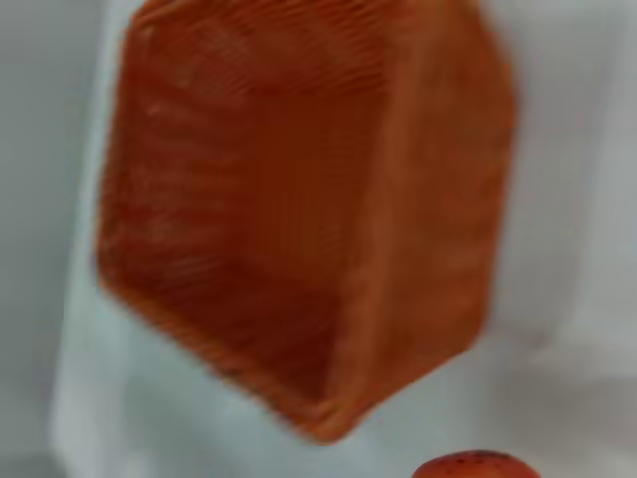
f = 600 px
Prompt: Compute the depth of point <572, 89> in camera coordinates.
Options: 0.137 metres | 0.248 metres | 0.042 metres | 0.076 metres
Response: 0.248 metres

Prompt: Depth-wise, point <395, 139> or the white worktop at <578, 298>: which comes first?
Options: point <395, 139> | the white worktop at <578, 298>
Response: point <395, 139>

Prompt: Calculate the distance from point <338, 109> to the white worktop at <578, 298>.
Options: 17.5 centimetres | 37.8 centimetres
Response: 17.5 centimetres

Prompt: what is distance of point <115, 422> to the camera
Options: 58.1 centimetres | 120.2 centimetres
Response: 58.1 centimetres

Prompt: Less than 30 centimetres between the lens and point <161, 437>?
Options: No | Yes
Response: No

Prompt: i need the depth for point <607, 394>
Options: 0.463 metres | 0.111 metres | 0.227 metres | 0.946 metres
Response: 0.227 metres

